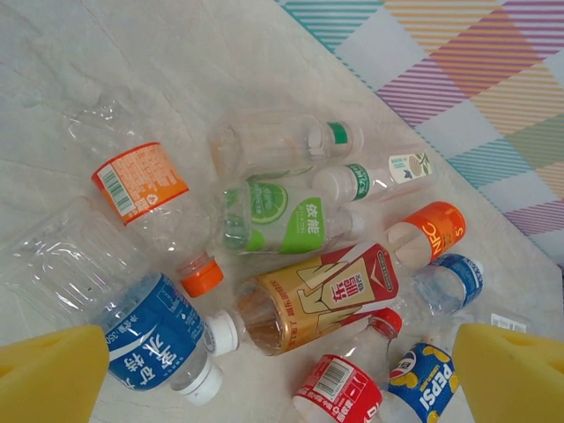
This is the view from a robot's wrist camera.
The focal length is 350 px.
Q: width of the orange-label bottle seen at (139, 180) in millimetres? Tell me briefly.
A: Maybe 48 millimeters.
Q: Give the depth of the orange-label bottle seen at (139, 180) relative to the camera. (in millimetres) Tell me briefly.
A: 225 millimeters, roughly.
